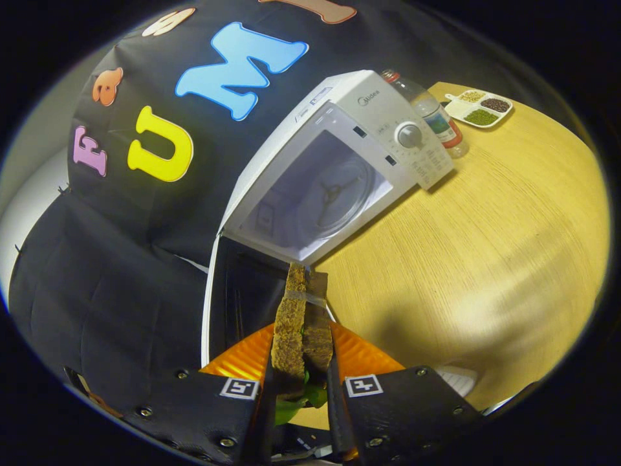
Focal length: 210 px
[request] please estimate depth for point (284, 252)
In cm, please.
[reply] Around 41.1 cm.
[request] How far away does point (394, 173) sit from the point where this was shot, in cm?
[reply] It's roughly 30.9 cm from the lens.
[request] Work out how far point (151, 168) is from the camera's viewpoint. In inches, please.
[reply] Estimated at 24.0 in.
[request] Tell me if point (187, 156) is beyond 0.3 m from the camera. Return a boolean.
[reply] True
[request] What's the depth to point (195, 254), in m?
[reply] About 0.951 m.
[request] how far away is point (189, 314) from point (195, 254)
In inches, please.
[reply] Somewhere around 13.5 in.
